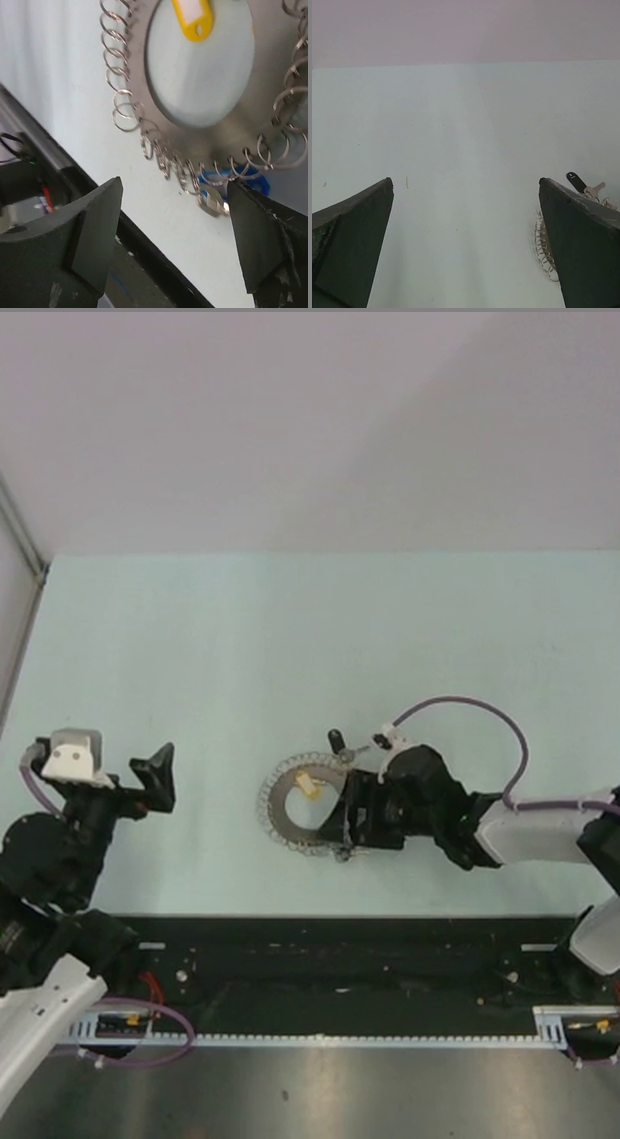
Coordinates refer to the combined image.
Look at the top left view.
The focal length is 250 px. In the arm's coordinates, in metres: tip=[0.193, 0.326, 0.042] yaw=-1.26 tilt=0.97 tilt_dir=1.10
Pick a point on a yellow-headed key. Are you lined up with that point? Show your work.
Yellow-headed key: at (194, 15)
Spot straight below the gripper: (206, 172)
Error right in the image: about -0.007 m
Error up in the image: about 0.096 m
Image right, in the arm's axes = (cos(yaw), sin(yaw)) = (cos(-1.26), sin(-1.26)) = (0.306, -0.952)
Image up, in the arm's axes = (-sin(yaw), cos(yaw)) = (0.952, 0.306)
Move = error right * image right + error up * image up = -0.007 * (0.306, -0.952) + 0.096 * (0.952, 0.306) = (0.089, 0.036) m
Target = tip + move = (0.193, 0.326) + (0.089, 0.036) = (0.282, 0.362) m
Length of the move = sqrt(0.089^2 + 0.036^2) = 0.096 m
Lined up (within 0.02 m)? 0.096 >= 0.02, so no
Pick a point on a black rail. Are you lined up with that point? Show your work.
Black rail: at (66, 186)
Spot straight below the gripper: (206, 172)
Error right in the image: about -0.237 m
Error up in the image: about -0.075 m
Image right, in the arm's axes = (cos(yaw), sin(yaw)) = (cos(-1.26), sin(-1.26)) = (0.306, -0.952)
Image up, in the arm's axes = (-sin(yaw), cos(yaw)) = (0.952, 0.306)
Move = error right * image right + error up * image up = -0.237 * (0.306, -0.952) + (-0.075) * (0.952, 0.306) = (-0.144, 0.203) m
Target = tip + move = (0.193, 0.326) + (-0.144, 0.203) = (0.049, 0.529) m
Length of the move = sqrt((-0.144)^2 + 0.203^2) = 0.249 m
Lined up (within 0.02 m)? 0.249 >= 0.02, so no
